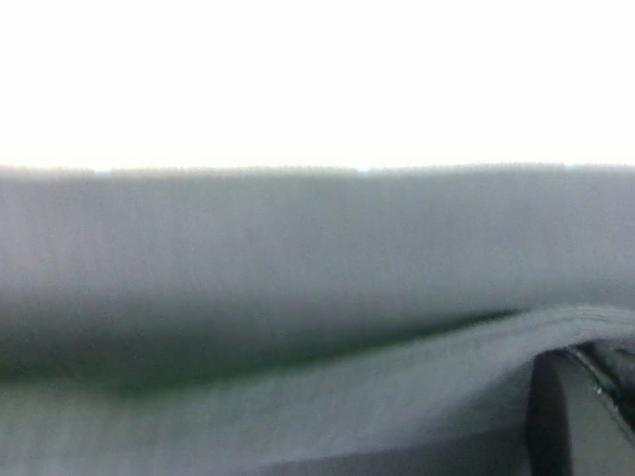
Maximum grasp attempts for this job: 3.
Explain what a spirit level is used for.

A spirit level is used to check whether a surface is perfectly horizontal or vertical.

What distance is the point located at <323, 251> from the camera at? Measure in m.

Maybe 0.108 meters.

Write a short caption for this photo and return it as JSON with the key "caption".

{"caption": "Close view of folded grey material against a bright white background"}

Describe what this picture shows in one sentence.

A close-up of grey, fabric-like material with a fold across it, below a bright white overexposed area, with a dark object partly visible at the lower right.

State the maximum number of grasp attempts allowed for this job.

The maximum is 3 grasp attempts.

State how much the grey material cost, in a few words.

Can't tell from the photo.

